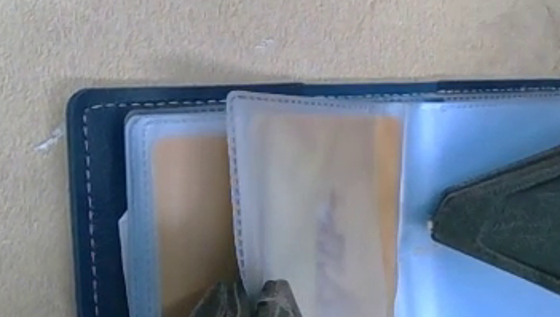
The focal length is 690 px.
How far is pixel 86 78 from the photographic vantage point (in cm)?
14.6

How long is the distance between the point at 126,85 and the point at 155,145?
1.5cm

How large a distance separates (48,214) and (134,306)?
28 millimetres

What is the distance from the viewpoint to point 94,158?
14.6 cm

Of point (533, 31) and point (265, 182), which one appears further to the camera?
point (533, 31)

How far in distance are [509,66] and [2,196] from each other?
14.7 cm

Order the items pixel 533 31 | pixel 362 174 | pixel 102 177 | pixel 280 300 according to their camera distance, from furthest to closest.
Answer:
pixel 533 31 → pixel 362 174 → pixel 102 177 → pixel 280 300

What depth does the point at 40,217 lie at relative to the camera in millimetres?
143

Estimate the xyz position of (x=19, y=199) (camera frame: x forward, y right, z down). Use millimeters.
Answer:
(141, -53, 9)

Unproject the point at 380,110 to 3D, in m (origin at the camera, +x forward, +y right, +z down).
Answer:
(0.175, 0.026, -0.012)

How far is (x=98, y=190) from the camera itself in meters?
0.146

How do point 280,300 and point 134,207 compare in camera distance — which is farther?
point 134,207

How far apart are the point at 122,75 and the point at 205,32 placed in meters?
0.022

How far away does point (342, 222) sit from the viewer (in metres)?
0.168

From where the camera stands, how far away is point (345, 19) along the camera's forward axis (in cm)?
17.7

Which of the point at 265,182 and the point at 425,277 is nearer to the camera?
the point at 265,182

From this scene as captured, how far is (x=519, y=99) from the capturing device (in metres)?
0.201

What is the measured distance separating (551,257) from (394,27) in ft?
0.236

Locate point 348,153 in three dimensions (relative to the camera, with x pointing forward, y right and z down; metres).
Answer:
(0.168, 0.017, -0.001)

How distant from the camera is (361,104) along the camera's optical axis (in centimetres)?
17.2

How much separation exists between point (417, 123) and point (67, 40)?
0.298 feet

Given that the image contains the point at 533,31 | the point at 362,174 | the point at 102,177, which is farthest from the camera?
the point at 533,31

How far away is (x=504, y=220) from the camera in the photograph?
0.560ft
